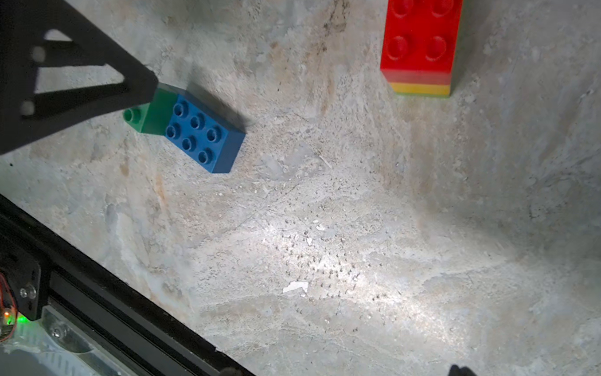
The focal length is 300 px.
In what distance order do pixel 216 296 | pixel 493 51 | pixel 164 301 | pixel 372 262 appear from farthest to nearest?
pixel 164 301, pixel 216 296, pixel 372 262, pixel 493 51

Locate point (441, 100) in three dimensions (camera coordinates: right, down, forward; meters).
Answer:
(0.081, -0.046, 0.167)

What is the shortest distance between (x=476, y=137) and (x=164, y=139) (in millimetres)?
223

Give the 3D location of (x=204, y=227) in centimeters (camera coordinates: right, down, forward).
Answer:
(-7.4, 3.0, 24.5)

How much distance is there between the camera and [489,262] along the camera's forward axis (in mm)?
160

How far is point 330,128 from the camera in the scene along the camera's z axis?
0.649ft

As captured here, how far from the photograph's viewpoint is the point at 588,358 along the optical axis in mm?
141

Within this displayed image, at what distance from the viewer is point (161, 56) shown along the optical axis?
24.8 cm

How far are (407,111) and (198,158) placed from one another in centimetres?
14.0

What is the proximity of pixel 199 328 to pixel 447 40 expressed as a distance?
0.258 metres

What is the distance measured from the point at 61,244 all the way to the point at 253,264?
227 mm

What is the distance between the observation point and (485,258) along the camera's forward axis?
0.527 feet

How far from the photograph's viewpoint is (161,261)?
0.869 ft

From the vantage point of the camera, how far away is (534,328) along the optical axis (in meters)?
0.151

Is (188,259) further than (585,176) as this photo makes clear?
Yes

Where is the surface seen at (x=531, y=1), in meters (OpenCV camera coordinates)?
(0.117, -0.088, 0.146)

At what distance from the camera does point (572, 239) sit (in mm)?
141

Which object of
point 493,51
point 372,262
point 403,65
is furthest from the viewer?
point 372,262

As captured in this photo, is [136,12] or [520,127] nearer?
[520,127]

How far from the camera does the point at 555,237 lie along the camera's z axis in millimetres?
144

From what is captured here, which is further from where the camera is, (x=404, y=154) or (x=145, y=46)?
(x=145, y=46)

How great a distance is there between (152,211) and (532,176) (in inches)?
10.78

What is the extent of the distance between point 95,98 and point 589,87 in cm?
24.5
